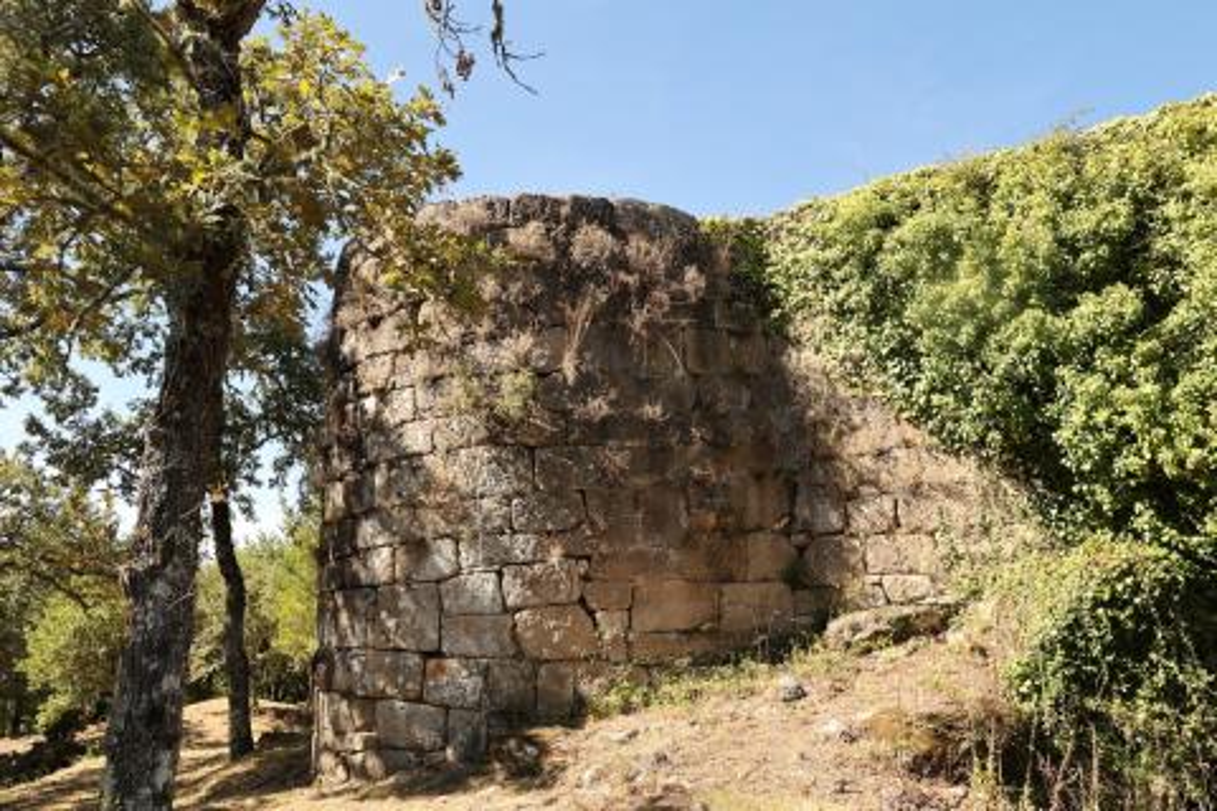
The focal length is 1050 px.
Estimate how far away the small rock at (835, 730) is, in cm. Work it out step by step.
Endpoints: (817, 729), (858, 736)
True size ≈ 27.1 cm
Apparent size = √((858 − 817)² + (736 − 729)²) = 42 px
Distance = focal length × true size / apparent size = 1050 × 27.1 / 42 = 677.5 cm
